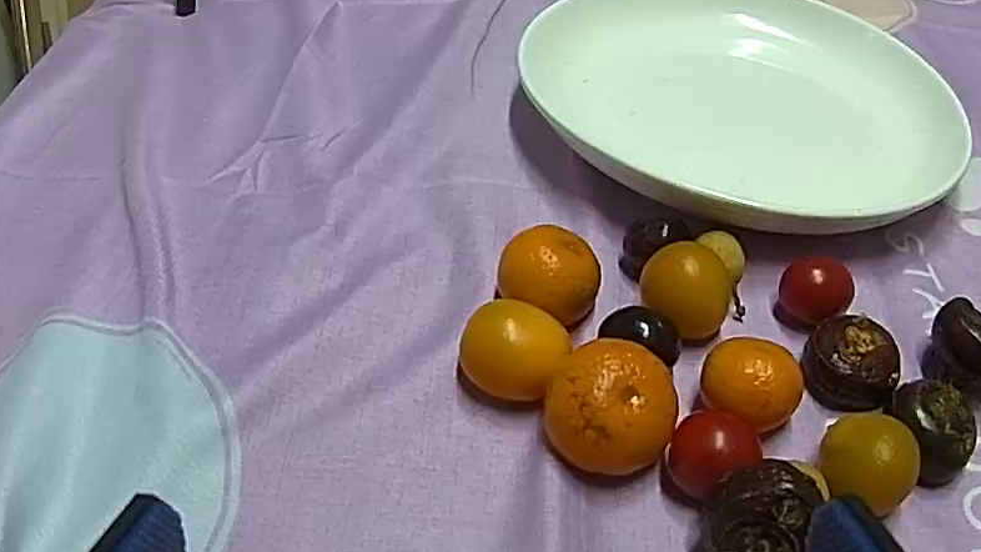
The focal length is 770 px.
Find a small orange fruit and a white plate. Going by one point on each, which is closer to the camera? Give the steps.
Small orange fruit: pixel (607, 409), depth ≈ 23.8 cm
White plate: pixel (739, 104), depth ≈ 41.5 cm
Compare the depths: 23.8 < 41.5
Closer: small orange fruit
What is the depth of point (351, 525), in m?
0.241
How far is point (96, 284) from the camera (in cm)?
32.6
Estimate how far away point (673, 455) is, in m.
0.242
